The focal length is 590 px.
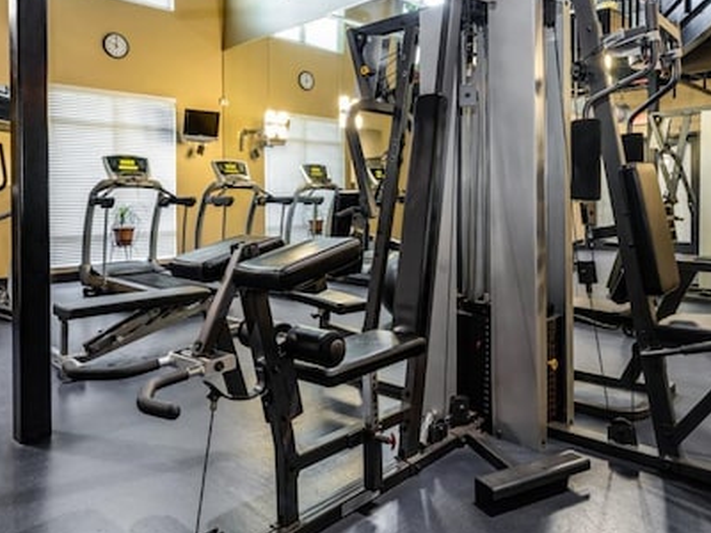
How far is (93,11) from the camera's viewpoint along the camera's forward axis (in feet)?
26.3

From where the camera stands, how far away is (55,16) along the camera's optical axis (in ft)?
25.2

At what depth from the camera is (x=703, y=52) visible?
23.4 feet

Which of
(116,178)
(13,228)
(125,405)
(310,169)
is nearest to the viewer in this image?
(13,228)

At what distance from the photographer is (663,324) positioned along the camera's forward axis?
2316 millimetres

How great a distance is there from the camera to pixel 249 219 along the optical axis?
665 centimetres

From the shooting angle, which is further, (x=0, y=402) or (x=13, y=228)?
(x=0, y=402)

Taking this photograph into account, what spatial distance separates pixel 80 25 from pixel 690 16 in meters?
7.34

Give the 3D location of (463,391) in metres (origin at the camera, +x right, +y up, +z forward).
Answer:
(0.51, -0.59, 2.77)

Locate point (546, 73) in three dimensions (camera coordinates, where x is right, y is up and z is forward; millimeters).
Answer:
(891, 897, 2727)

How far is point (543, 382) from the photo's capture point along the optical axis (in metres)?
2.55

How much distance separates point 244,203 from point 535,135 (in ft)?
23.4

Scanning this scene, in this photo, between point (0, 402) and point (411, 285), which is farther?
point (0, 402)

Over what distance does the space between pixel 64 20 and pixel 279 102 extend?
2.96m

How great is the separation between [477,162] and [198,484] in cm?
180

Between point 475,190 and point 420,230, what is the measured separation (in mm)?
552

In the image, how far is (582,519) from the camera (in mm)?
1967

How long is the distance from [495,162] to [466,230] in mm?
330

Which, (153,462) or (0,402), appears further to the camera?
(0,402)

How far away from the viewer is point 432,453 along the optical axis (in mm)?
2415

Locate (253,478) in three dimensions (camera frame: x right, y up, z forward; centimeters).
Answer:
(-40, -83, 232)

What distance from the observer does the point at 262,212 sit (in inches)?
355

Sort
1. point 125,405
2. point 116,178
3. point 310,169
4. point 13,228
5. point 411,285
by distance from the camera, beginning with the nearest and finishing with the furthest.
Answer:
point 411,285, point 13,228, point 125,405, point 116,178, point 310,169
